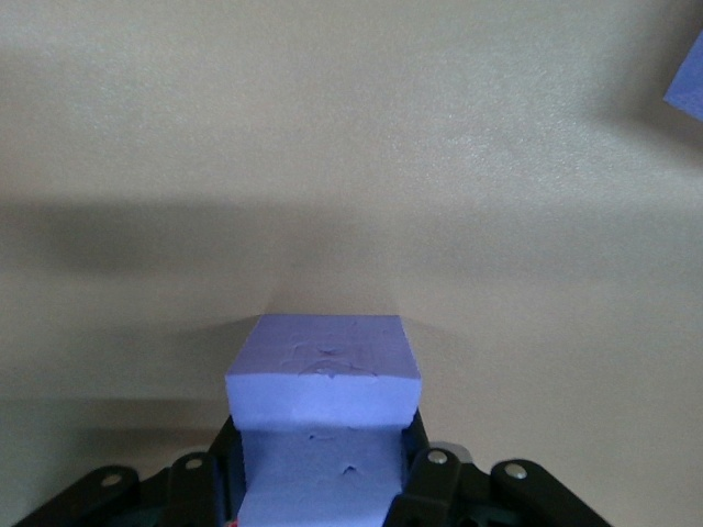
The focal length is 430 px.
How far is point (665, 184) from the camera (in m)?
0.175
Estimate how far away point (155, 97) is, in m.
0.167
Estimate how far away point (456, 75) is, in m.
0.167
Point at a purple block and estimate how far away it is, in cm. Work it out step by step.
Position in the image: (305, 370)
Edge pixels: (227, 372), (419, 372)
Apparent size = 419 - 227 = 192 px
Physical size ≈ 5.7 cm
Depth = focal length * physical size / apparent size = 430 * 5.7 / 192 = 12.8 cm
